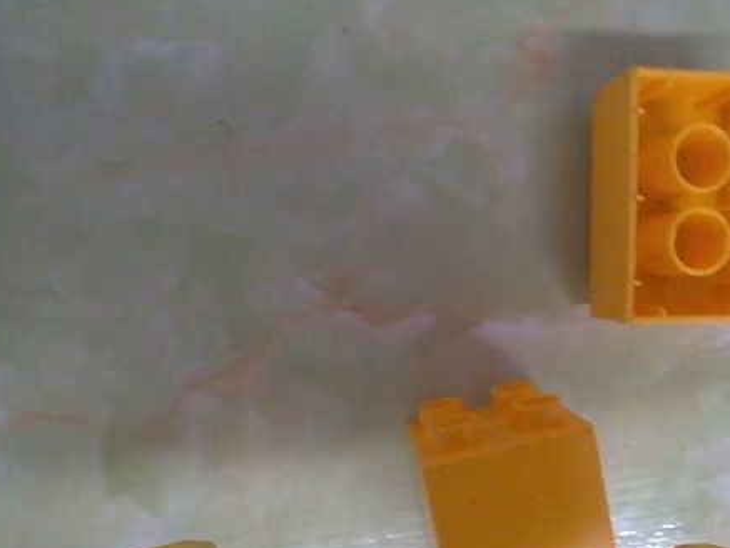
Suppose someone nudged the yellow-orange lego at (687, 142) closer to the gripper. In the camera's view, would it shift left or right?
Left

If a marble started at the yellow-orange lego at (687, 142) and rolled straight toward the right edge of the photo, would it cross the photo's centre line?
No

